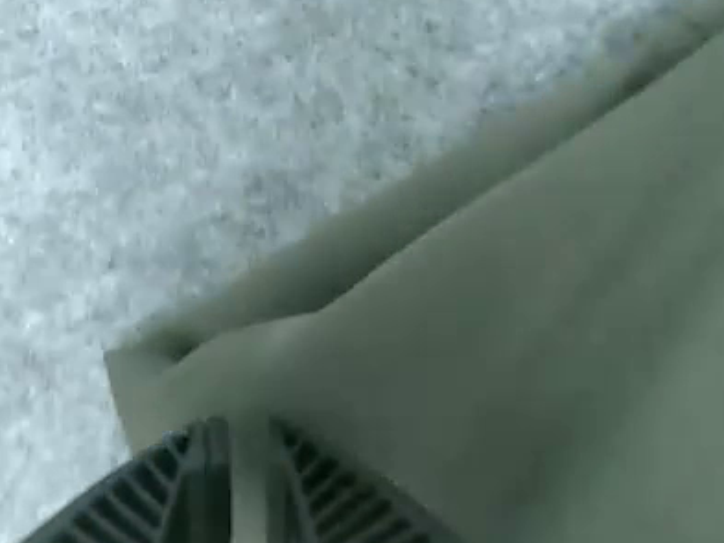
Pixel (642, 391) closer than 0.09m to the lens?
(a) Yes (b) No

(b) No

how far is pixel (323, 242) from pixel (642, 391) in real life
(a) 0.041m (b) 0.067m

(b) 0.067m

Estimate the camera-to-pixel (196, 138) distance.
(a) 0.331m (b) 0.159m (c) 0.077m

(b) 0.159m

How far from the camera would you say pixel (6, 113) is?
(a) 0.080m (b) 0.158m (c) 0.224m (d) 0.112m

(b) 0.158m

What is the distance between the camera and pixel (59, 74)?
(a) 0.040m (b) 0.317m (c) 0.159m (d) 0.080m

(c) 0.159m

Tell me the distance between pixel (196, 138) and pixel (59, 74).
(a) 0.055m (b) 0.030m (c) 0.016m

(b) 0.030m

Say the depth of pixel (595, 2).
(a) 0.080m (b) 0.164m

(b) 0.164m

